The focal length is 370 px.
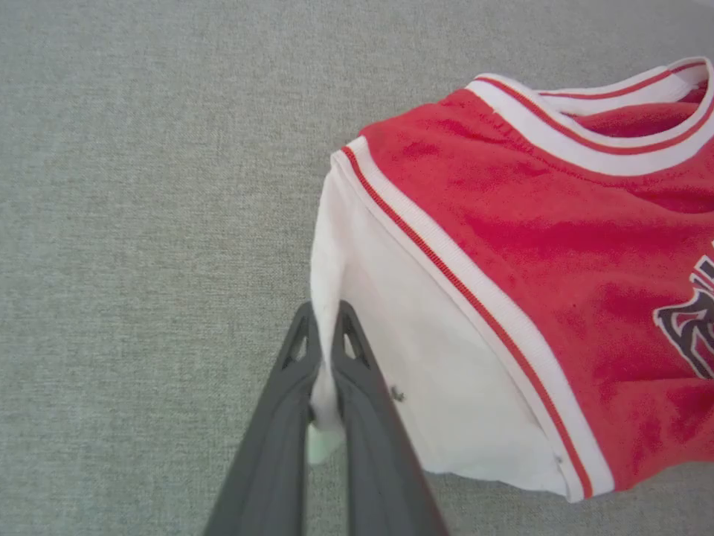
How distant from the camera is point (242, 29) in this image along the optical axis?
7.52 inches

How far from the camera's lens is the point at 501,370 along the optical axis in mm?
135

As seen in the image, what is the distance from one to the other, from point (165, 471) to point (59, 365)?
53mm

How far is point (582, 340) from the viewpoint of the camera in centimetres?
14.4

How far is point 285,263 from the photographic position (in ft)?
0.480

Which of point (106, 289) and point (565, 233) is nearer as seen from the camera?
point (106, 289)

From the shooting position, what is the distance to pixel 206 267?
0.141 m

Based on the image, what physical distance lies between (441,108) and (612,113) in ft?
0.308

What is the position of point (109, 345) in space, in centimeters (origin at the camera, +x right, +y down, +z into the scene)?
(-8.9, 2.8, 12.8)

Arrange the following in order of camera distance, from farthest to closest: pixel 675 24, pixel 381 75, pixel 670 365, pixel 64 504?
pixel 675 24 > pixel 381 75 > pixel 670 365 > pixel 64 504

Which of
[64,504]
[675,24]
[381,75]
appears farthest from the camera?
[675,24]

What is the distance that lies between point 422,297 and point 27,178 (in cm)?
16.7

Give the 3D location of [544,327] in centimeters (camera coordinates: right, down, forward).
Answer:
(6.8, 2.2, 13.9)

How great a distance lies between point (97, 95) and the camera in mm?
160

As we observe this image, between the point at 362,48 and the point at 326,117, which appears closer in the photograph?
the point at 326,117

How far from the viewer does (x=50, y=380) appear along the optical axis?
0.400 ft

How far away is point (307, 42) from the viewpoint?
194mm

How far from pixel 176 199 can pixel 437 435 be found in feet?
0.439

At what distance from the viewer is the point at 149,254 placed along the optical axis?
0.454 feet

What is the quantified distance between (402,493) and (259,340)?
9.2 centimetres

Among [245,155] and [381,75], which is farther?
[381,75]

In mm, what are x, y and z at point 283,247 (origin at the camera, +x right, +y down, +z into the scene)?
(-30, -8, 148)

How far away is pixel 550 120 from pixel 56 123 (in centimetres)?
22.1
